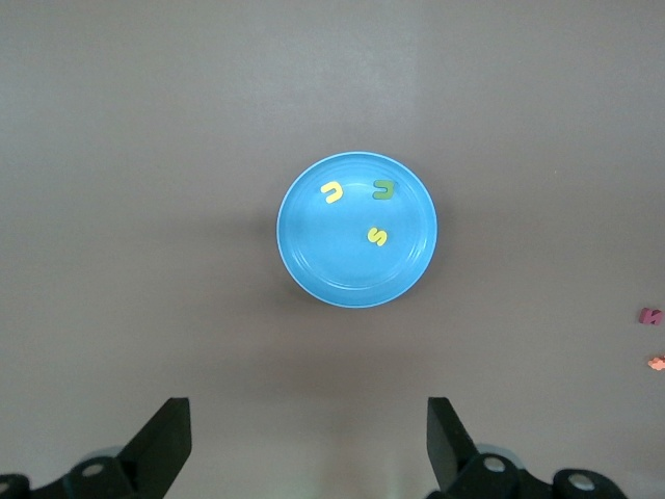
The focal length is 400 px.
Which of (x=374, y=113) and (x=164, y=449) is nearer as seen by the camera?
(x=164, y=449)

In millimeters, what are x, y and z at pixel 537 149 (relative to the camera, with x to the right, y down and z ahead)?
(250, -130, 495)

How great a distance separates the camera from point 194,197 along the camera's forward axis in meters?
0.51

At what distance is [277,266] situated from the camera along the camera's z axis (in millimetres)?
533

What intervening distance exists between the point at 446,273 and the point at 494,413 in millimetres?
237

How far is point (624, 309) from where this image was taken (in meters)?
0.56

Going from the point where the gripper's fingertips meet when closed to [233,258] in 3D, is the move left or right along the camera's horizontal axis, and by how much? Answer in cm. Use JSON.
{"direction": "left", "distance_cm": 12.4}

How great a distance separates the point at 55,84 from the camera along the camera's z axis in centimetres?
46.9

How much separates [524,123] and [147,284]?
1.721 ft

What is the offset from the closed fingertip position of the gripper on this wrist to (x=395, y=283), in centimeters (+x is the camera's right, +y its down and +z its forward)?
(8.8, -2.4, 35.9)

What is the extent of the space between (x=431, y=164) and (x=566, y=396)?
1.324ft

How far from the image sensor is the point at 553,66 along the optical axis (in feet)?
1.54

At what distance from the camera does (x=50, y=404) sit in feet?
1.92

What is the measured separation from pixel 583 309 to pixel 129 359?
2.104 ft

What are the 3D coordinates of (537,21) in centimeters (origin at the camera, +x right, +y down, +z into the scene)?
(23.1, -26.6, 45.6)

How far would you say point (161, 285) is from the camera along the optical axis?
53.8cm

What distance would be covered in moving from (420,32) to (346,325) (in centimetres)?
37.6

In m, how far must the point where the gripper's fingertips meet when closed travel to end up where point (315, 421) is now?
0.47

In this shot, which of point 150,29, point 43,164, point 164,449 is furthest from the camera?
point 43,164

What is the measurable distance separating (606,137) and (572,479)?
0.52 meters

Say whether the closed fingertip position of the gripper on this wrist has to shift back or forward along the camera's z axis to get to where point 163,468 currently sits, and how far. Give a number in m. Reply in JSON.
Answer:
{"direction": "back", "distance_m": 0.037}

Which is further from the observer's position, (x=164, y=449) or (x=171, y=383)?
(x=171, y=383)

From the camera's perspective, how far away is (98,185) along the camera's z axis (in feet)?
1.64

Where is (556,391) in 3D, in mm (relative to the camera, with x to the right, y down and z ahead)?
(326, 203, 590)

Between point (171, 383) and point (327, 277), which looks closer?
point (327, 277)

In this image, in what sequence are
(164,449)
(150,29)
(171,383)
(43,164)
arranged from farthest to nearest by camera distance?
(171,383) > (43,164) > (150,29) > (164,449)

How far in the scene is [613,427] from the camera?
61.0 cm
